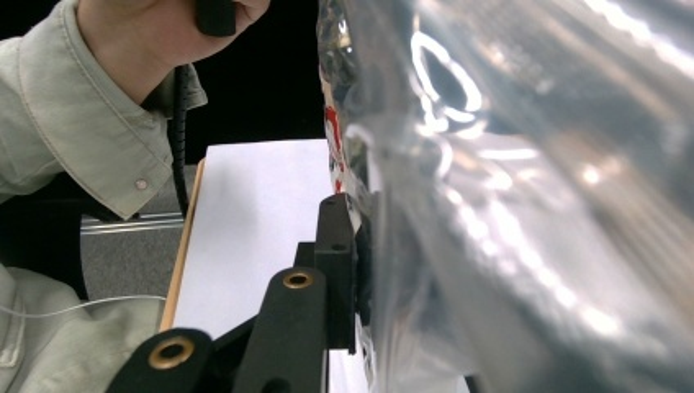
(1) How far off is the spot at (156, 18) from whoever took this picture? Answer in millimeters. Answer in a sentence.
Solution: In camera coordinates, the spot at (156, 18) has a depth of 228 millimeters.
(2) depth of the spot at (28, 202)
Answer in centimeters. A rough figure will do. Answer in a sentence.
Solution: Along the camera's viewing axis, the spot at (28, 202) is 37 centimeters out.
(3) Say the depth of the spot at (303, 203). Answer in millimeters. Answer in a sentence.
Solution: Seen from the camera, the spot at (303, 203) lies at a depth of 382 millimeters.
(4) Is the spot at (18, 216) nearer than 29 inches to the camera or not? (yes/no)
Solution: Yes.
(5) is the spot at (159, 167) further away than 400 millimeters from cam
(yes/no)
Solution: No.
